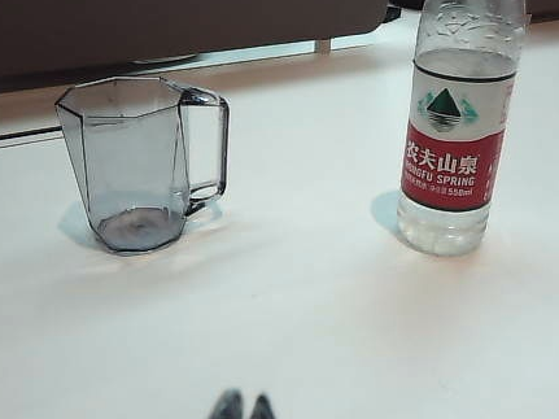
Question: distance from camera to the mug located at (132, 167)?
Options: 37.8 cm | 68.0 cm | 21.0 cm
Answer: 37.8 cm

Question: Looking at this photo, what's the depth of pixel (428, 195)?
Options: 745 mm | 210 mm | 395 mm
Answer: 395 mm

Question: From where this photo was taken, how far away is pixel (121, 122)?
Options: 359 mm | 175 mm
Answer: 359 mm

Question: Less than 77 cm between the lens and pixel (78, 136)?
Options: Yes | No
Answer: Yes

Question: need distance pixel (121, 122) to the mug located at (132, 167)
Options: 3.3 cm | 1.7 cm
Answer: 3.3 cm

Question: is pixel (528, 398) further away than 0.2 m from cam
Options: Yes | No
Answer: Yes

